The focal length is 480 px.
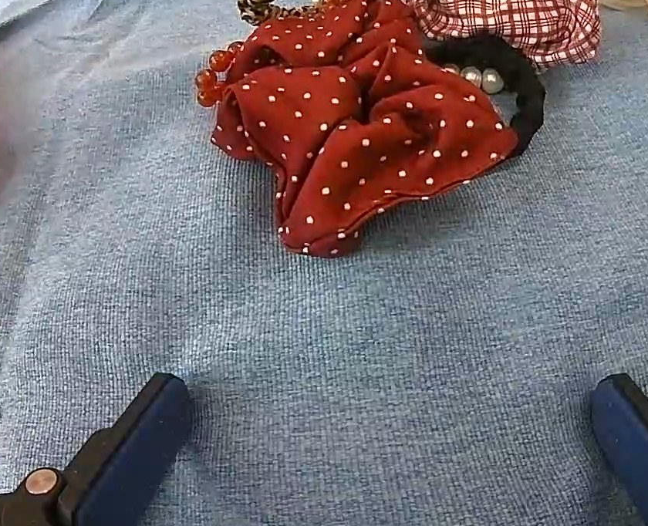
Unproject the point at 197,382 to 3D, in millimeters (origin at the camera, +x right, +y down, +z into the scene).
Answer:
(-32, 29, 112)

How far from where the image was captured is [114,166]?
157 millimetres

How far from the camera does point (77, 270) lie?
0.442ft

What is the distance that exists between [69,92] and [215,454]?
0.178m

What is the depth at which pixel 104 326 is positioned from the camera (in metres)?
0.123

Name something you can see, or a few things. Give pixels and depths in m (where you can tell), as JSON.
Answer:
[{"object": "red polka-dot scrunchie", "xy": [359, 126], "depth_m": 0.112}, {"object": "black pearl hair tie", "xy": [514, 84]}, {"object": "blue cloth", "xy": [398, 311], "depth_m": 0.115}]

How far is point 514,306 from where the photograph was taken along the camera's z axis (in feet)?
0.365

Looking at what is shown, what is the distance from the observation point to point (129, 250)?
0.136 metres

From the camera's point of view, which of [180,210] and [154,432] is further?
[180,210]

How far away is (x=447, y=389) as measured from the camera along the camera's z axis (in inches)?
4.04

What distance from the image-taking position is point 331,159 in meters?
0.111

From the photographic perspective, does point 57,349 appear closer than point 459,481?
No

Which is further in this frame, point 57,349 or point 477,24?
point 477,24

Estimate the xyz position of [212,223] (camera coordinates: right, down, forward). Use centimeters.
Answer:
(-3.3, -1.1, 13.8)

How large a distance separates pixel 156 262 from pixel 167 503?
0.067m

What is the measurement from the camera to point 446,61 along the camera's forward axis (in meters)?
0.156

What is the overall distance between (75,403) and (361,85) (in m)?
0.115

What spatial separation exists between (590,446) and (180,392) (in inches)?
3.69
